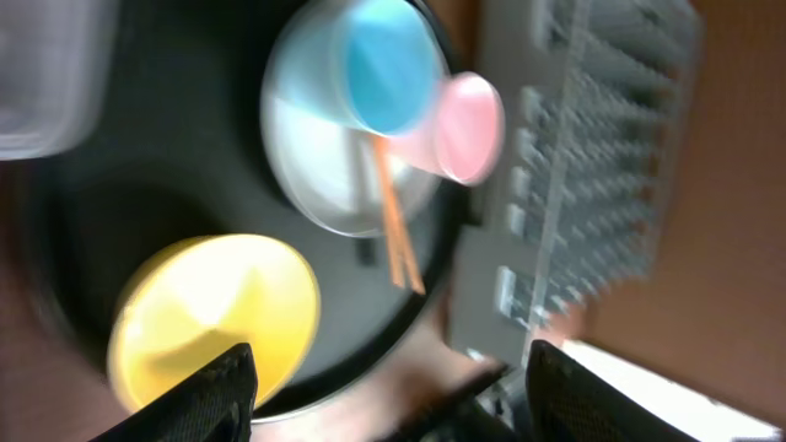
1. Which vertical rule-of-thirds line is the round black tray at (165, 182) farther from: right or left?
right
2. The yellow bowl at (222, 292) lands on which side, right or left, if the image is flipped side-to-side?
right
